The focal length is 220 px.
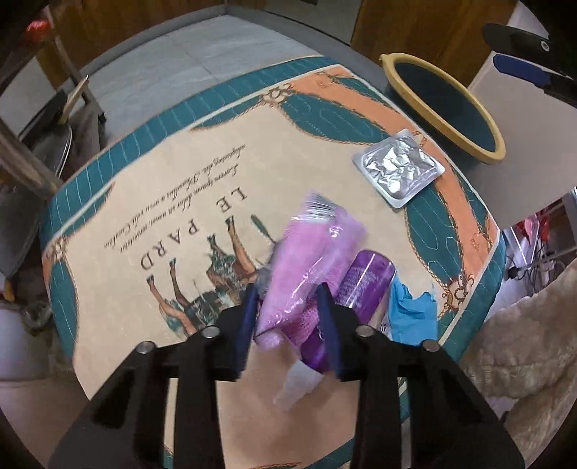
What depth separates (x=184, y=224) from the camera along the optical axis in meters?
0.174

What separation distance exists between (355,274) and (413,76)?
0.434 metres

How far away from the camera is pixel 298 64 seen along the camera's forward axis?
25.1 cm

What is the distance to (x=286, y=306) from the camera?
115 millimetres

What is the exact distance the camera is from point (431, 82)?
29.9 centimetres

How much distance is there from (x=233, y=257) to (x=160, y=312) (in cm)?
7.6

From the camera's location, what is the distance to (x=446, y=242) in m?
0.180

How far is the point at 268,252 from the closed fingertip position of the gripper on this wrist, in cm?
4.9

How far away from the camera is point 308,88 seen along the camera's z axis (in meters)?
0.234

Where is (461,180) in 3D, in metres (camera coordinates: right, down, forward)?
(0.218, -0.071, 0.205)

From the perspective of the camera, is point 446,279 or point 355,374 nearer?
point 355,374

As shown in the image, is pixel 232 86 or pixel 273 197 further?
pixel 232 86

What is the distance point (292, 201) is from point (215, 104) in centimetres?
15.6

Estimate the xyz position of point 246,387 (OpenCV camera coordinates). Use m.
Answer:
(-0.029, 0.111, 0.135)

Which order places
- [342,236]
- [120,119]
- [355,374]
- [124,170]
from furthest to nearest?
1. [120,119]
2. [124,170]
3. [342,236]
4. [355,374]

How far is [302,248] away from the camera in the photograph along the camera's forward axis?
0.428 ft

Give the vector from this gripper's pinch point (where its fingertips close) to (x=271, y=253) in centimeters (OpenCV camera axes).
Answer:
(-1.1, -2.2, 4.1)

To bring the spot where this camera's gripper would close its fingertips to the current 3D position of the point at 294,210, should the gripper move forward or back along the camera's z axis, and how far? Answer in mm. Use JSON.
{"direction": "forward", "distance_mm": 54}

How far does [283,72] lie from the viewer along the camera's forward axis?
24.2 cm

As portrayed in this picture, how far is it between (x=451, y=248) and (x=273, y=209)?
181mm

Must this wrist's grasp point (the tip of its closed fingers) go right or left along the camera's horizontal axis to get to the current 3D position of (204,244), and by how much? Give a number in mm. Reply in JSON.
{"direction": "left", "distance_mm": 65}

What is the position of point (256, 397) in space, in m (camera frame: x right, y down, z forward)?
(-0.021, 0.119, 0.133)

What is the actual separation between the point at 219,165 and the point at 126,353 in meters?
0.192

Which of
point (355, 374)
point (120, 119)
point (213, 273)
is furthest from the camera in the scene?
point (120, 119)

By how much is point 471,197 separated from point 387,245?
0.497ft

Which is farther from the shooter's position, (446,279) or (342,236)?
(446,279)

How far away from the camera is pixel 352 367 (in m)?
0.061
